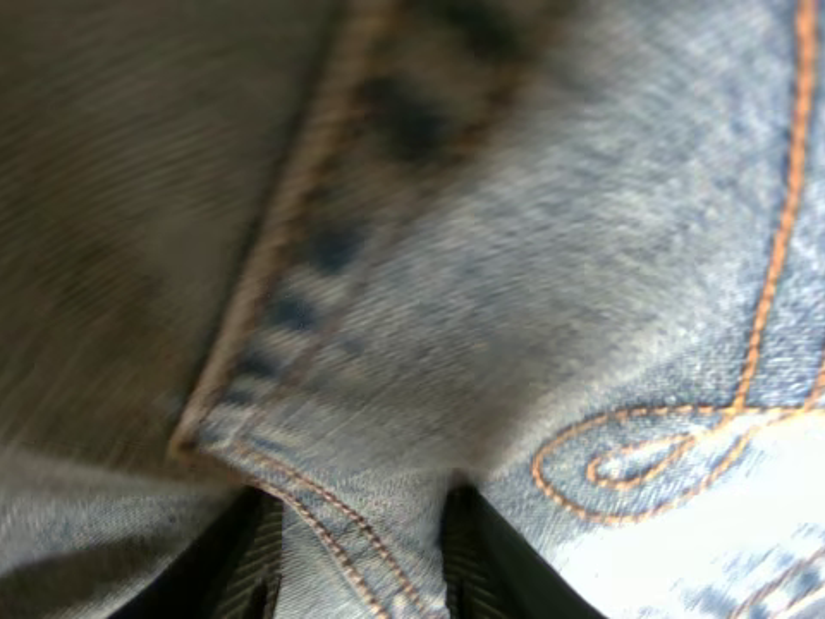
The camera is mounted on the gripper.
I need to know whether the denim at (x=545, y=294) is less than 3 centimetres from the hand's fingertips. Write 1 for yes and 0 for no. -> 0
